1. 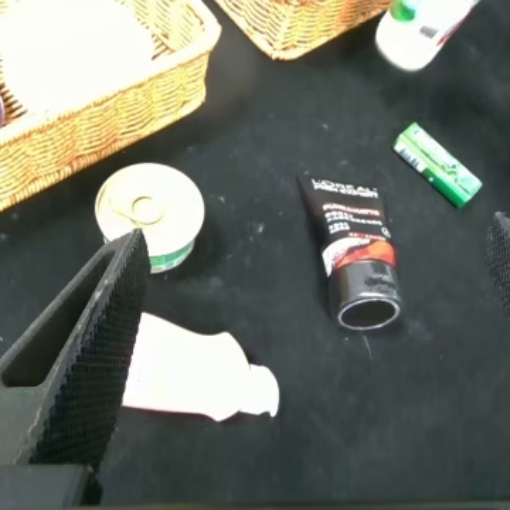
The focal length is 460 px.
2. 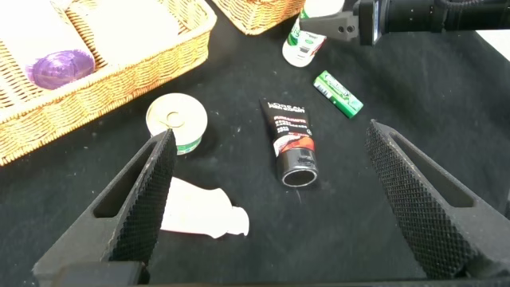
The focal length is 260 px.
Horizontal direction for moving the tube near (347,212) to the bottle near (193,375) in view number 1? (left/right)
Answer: left
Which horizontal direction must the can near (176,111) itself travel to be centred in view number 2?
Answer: right
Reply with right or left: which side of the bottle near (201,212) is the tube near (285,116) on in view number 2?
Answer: right
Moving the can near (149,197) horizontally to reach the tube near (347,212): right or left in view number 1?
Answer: right
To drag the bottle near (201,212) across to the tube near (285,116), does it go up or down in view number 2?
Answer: up
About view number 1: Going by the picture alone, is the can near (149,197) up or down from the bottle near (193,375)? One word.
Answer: up
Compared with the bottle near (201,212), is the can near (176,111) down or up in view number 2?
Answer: up
